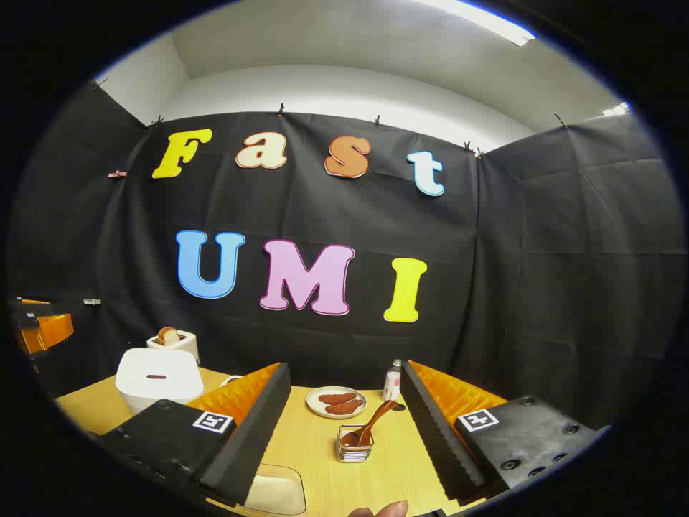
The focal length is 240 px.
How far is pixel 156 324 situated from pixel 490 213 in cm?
171.4

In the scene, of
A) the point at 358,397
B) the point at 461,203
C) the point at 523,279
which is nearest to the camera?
the point at 358,397

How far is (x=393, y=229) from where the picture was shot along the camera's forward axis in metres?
0.959

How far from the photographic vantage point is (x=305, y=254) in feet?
2.885

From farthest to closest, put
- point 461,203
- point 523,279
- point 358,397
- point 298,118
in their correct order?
1. point 461,203
2. point 298,118
3. point 523,279
4. point 358,397

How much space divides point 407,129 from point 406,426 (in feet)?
5.042

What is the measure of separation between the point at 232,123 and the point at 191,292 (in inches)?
36.41

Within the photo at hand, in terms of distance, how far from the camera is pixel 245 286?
2.726ft

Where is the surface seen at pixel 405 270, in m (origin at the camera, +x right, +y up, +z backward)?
(0.253, -0.055, -0.941)

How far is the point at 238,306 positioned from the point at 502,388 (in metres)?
1.179

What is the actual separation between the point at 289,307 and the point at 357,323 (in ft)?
0.914

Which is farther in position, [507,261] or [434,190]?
[434,190]

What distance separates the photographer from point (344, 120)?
0.989 meters

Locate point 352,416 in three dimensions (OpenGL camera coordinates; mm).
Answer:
(22, -526, -531)

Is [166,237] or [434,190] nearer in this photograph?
[166,237]

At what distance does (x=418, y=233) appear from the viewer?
0.981 metres

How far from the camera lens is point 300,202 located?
89.5 centimetres

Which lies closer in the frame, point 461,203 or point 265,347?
point 265,347

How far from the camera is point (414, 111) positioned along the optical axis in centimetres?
114.7

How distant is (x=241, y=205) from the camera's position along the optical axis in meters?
0.851

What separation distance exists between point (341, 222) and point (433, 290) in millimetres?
518

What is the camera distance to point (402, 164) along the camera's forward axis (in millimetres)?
1018

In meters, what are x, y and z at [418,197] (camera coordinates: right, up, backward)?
(0.346, 0.327, -1.007)
